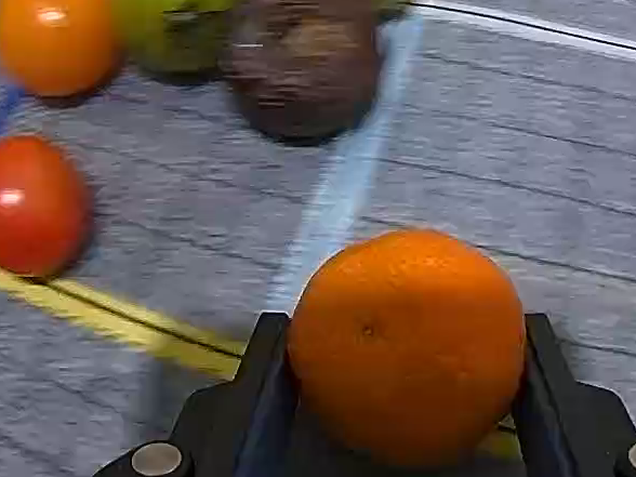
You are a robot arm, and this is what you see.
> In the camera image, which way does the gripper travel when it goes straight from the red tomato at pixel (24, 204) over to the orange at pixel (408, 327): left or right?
Right.
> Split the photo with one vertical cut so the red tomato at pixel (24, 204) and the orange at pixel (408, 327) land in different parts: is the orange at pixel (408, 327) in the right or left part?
Right.
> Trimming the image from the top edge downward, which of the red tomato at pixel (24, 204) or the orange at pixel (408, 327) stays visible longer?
The orange.
